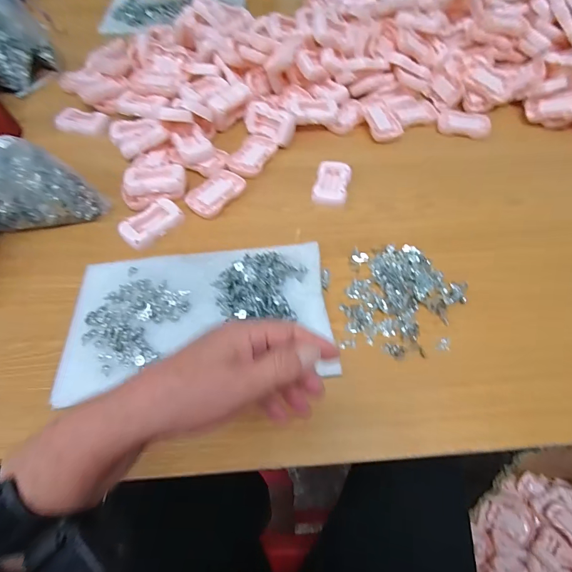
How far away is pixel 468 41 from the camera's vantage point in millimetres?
698

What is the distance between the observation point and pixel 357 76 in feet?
2.110

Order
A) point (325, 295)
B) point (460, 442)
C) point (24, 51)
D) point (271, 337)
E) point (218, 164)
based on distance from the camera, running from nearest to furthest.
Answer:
point (271, 337) < point (460, 442) < point (325, 295) < point (218, 164) < point (24, 51)

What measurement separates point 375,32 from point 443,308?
0.558 meters

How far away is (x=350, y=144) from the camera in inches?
24.40

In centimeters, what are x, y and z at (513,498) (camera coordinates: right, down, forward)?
(53.8, 50.2, 80.9)

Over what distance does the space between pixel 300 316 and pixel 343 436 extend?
0.140 metres

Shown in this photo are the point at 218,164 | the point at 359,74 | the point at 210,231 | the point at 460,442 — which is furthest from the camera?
the point at 359,74

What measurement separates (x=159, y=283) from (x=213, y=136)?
30.7 cm

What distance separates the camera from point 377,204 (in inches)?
21.18

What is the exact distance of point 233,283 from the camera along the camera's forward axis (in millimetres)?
442

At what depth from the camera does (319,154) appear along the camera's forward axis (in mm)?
606

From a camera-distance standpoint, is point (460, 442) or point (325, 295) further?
point (325, 295)

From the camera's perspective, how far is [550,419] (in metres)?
0.361

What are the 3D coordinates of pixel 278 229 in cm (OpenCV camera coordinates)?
(-1.0, -8.2, 52.0)

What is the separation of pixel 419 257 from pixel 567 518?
76.8 centimetres

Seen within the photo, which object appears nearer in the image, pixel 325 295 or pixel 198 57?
pixel 325 295

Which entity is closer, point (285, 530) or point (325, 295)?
point (325, 295)

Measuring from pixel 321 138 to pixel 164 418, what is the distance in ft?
1.806

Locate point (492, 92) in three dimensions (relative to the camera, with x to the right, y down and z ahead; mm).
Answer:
(388, -362, 647)

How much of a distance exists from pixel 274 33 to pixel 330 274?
20.96 inches

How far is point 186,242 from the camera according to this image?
0.516 m

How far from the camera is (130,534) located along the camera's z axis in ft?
1.530
